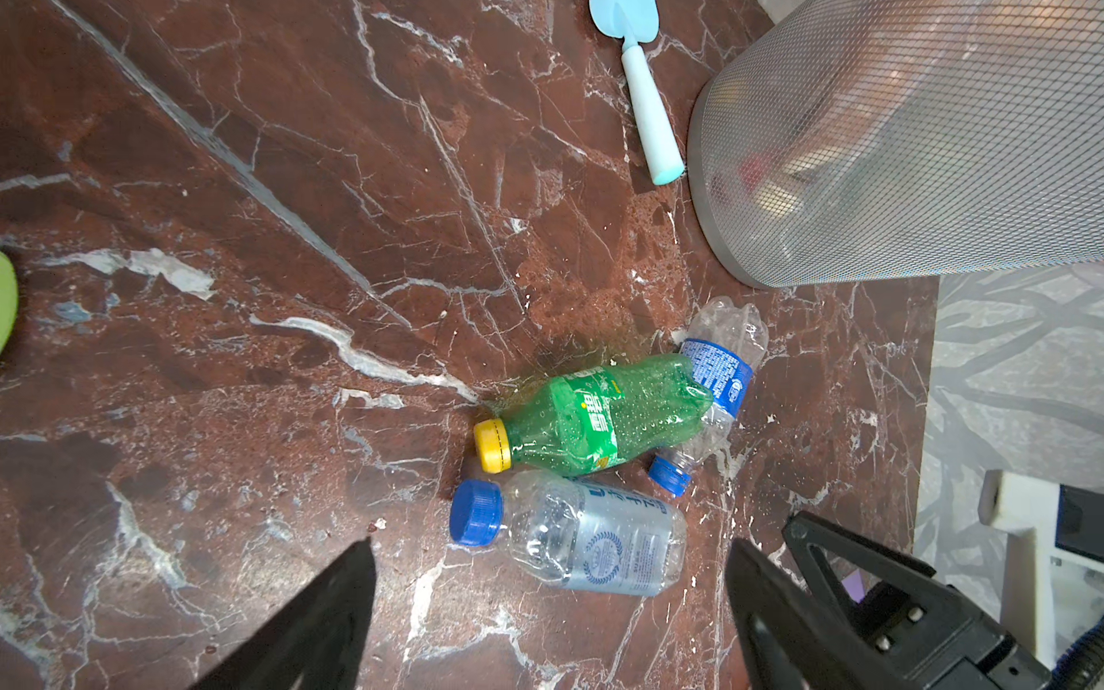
What's the end-to-end length of the green bottle at x=604, y=413? Give it in centimetres.
Answer: 15.6 cm or so.
What's the depth to the green bottle at x=604, y=413? Give it in centimetres.
Answer: 23.5 cm.
How far back from the lens is the yellow cap at x=492, y=444? Give it in centimetres.
Answer: 22.7 cm, roughly.
What's the depth to the blue-capped bottle at x=595, y=537? Give it in centimetres.
Answer: I'd say 22.9 cm.
Give the 3D distance separating the green bottle at x=604, y=413 and the blue-capped bottle at x=595, y=537. Give it in centimetres.
Answer: Approximately 6.8 cm.
